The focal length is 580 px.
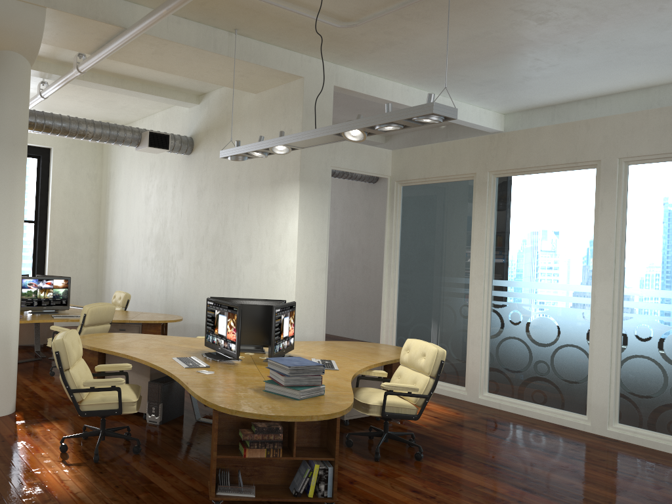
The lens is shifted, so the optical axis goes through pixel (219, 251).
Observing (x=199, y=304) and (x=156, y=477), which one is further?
(x=199, y=304)

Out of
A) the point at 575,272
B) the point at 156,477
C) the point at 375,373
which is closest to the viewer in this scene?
the point at 156,477

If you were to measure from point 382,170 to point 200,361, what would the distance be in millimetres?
4685

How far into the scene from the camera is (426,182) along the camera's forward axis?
26.9ft

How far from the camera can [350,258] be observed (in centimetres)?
1321

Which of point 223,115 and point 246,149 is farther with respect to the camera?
point 223,115

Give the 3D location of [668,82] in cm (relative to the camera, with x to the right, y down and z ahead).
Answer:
(630, -238, 818)

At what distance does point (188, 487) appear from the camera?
4317 mm

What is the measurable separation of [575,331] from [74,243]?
988cm

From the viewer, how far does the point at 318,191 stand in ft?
25.8

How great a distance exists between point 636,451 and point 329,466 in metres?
3.72

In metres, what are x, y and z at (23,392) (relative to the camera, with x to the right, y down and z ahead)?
(-2.35, 1.67, 6.96)

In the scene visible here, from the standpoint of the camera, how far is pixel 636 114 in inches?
237

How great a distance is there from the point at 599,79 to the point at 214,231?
233 inches

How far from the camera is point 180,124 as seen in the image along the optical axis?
1043 centimetres

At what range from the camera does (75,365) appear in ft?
16.2

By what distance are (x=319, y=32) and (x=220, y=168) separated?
2.95m

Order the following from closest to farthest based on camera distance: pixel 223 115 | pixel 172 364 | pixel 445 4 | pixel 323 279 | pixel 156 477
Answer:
pixel 156 477 → pixel 172 364 → pixel 445 4 → pixel 323 279 → pixel 223 115

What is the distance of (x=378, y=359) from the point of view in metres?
5.94

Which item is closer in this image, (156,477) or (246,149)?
(156,477)

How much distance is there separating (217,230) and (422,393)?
15.8 feet

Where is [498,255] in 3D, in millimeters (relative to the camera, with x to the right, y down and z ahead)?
(3496, 45, 7300)

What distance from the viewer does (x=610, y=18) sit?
6.21 meters
